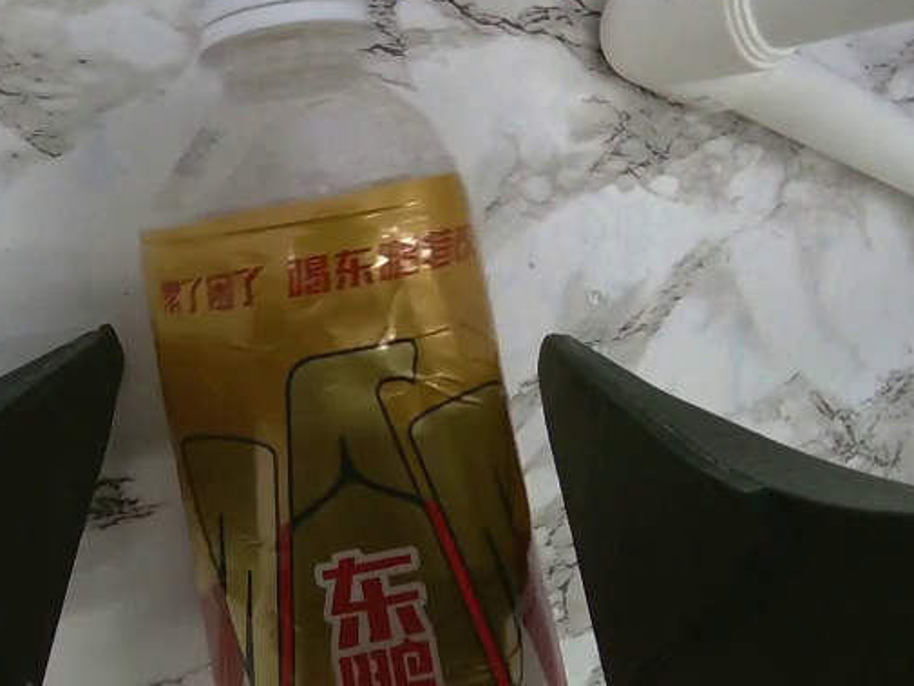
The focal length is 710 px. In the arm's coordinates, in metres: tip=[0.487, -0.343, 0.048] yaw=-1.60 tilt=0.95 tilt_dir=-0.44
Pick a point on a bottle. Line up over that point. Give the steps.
Bottle: at (355, 495)
Going straight down, the gripper lands at: (326, 350)
Gap right in the picture ~ -0.016 m (measured in the arm's xy plane; from this camera angle, the point appears right of the landing spot)
Gap up in the picture ~ -0.015 m
Picture right, in the arm's axes = (cos(yaw), sin(yaw)) = (cos(-1.60), sin(-1.60)) = (-0.029, -1.000)
Picture up, in the arm's axes = (-sin(yaw), cos(yaw)) = (1.000, -0.029)
Move = gap right * picture right + gap up * picture up = -0.016 * (-0.029, -1.000) + (-0.015) * (1.000, -0.029) = (-0.015, 0.016) m
New position = tip + move = (0.487, -0.343) + (-0.015, 0.016) = (0.472, -0.327) m
Length of the move = sqrt((-0.015)**2 + 0.016**2) = 0.022 m
Lined up before the move (within 0.02 m)? 0.022 >= 0.02, so no
